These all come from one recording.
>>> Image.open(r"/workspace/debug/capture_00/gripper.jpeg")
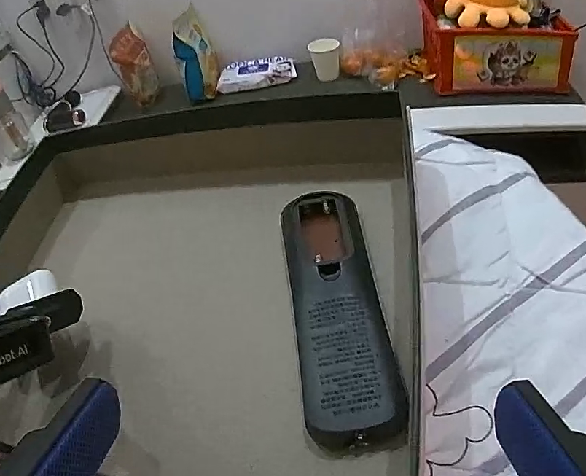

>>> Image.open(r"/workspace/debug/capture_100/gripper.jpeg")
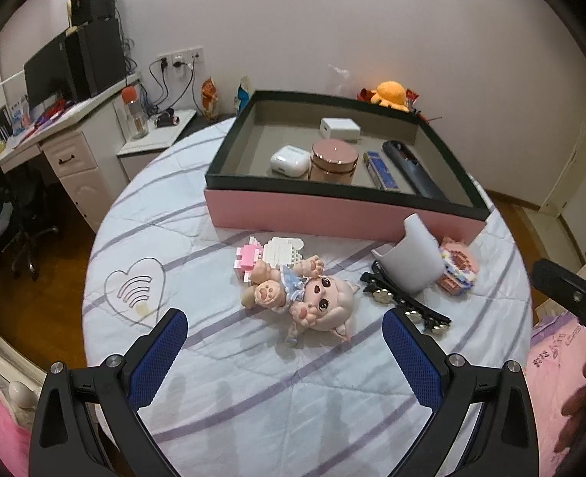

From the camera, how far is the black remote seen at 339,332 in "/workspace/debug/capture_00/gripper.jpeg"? The distance from the camera to the black remote seen at 339,332 in "/workspace/debug/capture_00/gripper.jpeg" is 206mm.
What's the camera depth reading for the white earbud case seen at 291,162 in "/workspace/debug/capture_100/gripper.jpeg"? The camera is separated from the white earbud case seen at 291,162 in "/workspace/debug/capture_100/gripper.jpeg" by 251mm.
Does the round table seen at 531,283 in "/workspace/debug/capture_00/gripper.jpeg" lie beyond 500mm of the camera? no
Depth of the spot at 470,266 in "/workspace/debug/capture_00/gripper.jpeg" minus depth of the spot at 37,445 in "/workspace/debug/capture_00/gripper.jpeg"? Seen from the camera, the spot at 470,266 in "/workspace/debug/capture_00/gripper.jpeg" lies further off than the spot at 37,445 in "/workspace/debug/capture_00/gripper.jpeg" by about 159mm.
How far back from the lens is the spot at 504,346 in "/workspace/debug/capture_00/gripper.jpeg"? The camera depth at the spot at 504,346 in "/workspace/debug/capture_00/gripper.jpeg" is 197mm.
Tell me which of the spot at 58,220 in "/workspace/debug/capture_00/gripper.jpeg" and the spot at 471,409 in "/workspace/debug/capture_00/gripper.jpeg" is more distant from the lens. Looking at the spot at 58,220 in "/workspace/debug/capture_00/gripper.jpeg" and the spot at 471,409 in "/workspace/debug/capture_00/gripper.jpeg", the one further back is the spot at 58,220 in "/workspace/debug/capture_00/gripper.jpeg".
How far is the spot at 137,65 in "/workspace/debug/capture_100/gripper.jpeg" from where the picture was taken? The spot at 137,65 in "/workspace/debug/capture_100/gripper.jpeg" sits 774mm from the camera.
